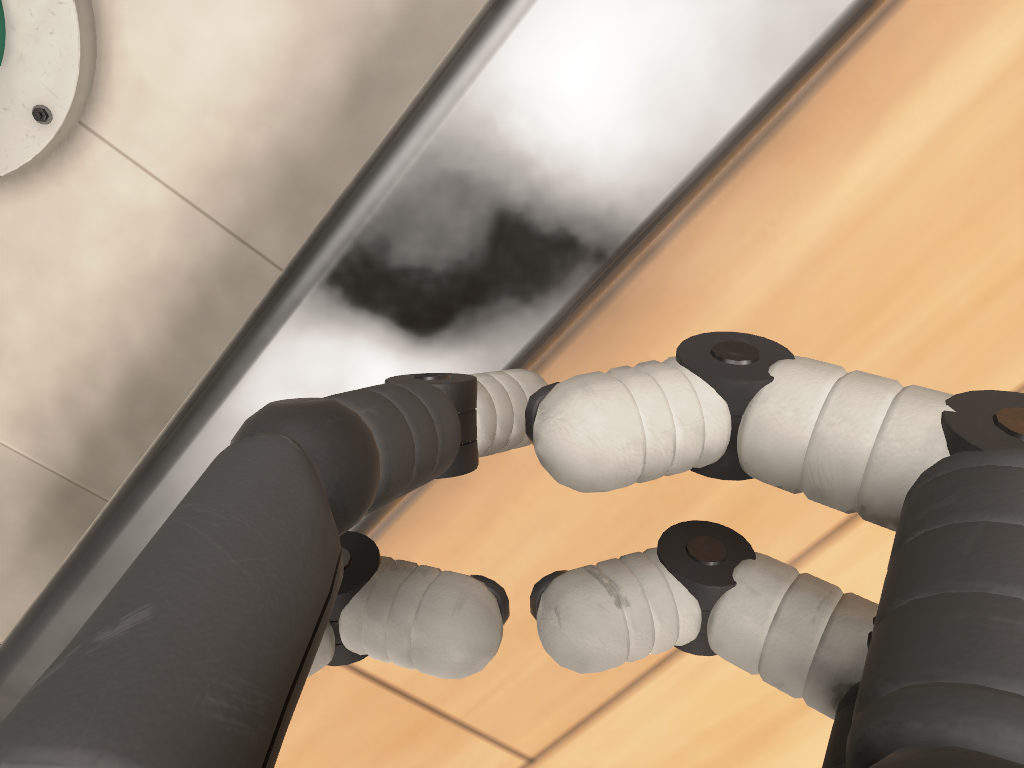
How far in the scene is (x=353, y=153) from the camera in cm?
100.4

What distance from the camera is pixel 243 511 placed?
0.210 feet

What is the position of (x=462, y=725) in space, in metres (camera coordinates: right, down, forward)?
(-0.021, 0.144, 0.279)

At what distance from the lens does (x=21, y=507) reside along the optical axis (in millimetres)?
1258

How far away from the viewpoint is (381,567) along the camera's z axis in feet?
0.366

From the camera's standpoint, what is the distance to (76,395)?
1159mm

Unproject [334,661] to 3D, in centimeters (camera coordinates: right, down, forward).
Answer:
(-3.0, 4.7, 11.2)

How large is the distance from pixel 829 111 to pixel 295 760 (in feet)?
1.026

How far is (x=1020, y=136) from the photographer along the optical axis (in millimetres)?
181

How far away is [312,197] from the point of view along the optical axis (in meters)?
1.029

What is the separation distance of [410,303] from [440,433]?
6.3 cm

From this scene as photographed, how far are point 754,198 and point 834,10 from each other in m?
0.057

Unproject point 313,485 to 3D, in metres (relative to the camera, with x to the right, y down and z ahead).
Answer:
(-0.021, 0.011, 0.071)

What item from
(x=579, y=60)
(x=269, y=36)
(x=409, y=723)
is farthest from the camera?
(x=269, y=36)

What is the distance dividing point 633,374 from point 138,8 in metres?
1.098

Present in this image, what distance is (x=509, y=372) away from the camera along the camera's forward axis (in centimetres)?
12.8

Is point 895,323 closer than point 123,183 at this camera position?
Yes

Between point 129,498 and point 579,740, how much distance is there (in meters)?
0.212

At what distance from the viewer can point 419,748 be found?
0.933 ft

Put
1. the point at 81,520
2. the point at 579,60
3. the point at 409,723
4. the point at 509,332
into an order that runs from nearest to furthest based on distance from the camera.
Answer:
the point at 579,60, the point at 509,332, the point at 409,723, the point at 81,520

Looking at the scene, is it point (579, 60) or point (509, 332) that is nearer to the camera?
point (579, 60)

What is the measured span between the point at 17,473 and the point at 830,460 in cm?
149.8

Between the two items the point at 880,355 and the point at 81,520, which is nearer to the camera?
the point at 880,355
